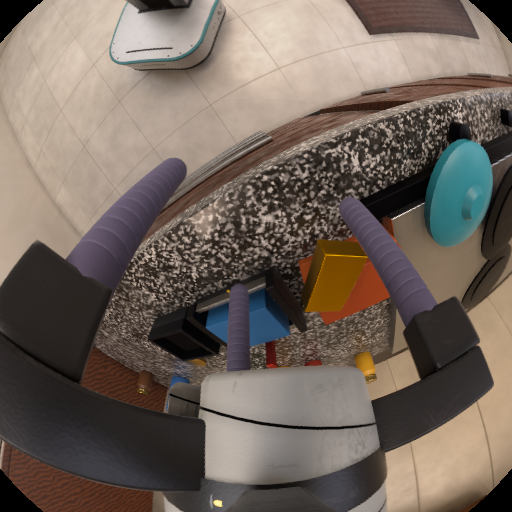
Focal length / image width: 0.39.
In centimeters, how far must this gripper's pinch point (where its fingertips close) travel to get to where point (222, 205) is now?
11.9

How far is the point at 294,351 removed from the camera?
18.82 inches

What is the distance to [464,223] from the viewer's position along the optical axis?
18.4 centimetres

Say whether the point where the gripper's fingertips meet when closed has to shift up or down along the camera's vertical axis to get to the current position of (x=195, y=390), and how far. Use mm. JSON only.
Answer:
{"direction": "down", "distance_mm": 64}

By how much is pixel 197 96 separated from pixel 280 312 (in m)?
1.12

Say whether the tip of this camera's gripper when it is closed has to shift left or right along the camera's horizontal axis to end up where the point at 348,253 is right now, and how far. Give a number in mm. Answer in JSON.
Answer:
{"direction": "right", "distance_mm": 88}

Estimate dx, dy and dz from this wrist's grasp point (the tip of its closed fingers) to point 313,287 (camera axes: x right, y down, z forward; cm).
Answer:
(6.0, 5.4, 6.1)

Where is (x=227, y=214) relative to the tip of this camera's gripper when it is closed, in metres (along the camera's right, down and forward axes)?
(-0.036, -0.032, 0.111)

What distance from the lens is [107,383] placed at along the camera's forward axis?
1.687ft

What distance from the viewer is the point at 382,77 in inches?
26.33

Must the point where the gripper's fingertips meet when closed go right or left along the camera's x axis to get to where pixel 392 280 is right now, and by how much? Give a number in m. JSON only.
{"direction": "right", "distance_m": 0.058}

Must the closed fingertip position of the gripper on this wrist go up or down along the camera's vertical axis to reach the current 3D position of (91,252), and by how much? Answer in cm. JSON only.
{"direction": "down", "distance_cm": 2.0}

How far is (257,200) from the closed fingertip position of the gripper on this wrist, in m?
0.11

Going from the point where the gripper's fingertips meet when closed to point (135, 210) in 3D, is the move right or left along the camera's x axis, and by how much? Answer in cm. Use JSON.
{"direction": "left", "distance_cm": 3.9}

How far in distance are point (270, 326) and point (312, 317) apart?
5.07 inches

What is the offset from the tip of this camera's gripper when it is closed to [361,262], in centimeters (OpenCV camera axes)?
(10.4, 2.8, 4.1)

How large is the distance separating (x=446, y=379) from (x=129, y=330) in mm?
587

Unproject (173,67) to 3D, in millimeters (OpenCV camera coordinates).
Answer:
(-404, -923, 611)

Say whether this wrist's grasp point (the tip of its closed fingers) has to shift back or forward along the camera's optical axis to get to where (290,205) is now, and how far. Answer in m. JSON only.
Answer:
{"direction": "forward", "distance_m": 0.104}

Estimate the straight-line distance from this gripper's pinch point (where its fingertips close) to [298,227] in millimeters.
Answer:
136
